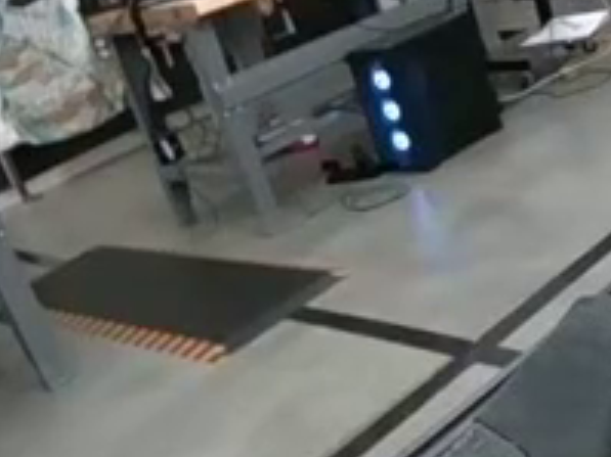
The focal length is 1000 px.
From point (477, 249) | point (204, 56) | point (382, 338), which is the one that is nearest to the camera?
point (382, 338)

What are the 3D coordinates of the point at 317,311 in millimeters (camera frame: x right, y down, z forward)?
(45, 225, 2802)

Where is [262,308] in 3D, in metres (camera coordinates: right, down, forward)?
(-0.107, 0.225, 2.951)

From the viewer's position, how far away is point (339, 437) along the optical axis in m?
2.174

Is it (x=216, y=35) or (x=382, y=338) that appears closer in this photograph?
(x=382, y=338)

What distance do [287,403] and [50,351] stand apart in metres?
0.838

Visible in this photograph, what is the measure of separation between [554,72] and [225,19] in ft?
5.003

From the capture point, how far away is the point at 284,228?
3.551 meters

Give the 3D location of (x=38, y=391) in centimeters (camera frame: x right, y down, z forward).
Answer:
(-70.7, 44.3, 299.0)

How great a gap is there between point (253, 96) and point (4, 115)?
1691 mm

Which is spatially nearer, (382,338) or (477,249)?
(382,338)

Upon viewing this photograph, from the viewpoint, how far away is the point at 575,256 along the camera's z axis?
2554 millimetres

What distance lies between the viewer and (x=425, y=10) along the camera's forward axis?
145.13 inches

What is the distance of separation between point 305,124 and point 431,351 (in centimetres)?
150.0

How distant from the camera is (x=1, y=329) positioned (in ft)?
11.316

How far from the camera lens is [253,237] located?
3.556 meters

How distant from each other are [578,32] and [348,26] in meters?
1.090

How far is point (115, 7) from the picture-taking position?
3525 millimetres

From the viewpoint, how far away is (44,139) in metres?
4.782

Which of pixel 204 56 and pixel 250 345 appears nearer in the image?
pixel 250 345

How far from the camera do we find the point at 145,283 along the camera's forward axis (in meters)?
3.479

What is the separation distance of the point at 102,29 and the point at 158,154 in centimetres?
48.4

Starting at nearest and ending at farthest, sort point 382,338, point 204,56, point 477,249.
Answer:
point 382,338
point 477,249
point 204,56
